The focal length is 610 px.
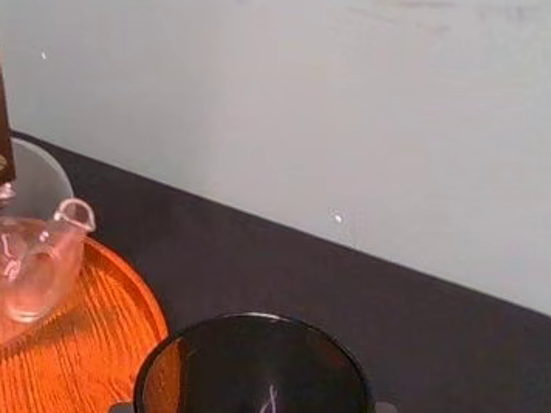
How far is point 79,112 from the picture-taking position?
52.5 centimetres

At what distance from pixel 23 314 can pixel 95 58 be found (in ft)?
0.928

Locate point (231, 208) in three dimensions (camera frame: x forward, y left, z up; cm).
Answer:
(45.8, 3.4, -0.2)

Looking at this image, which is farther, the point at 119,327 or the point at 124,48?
the point at 124,48

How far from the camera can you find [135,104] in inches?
19.08

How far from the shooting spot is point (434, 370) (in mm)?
305

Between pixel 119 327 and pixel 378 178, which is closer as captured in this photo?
pixel 119 327

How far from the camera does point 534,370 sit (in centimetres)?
30.9

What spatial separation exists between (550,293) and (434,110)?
0.124 m

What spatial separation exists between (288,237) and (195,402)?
0.233 m

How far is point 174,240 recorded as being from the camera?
16.05 inches

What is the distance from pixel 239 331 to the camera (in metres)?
0.195

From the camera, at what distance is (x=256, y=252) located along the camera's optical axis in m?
0.399

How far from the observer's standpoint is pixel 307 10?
1.251 ft

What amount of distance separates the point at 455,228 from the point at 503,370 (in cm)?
9.6

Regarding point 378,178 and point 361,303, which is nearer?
point 361,303

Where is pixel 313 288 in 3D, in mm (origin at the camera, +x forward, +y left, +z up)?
(364, -22, -49)
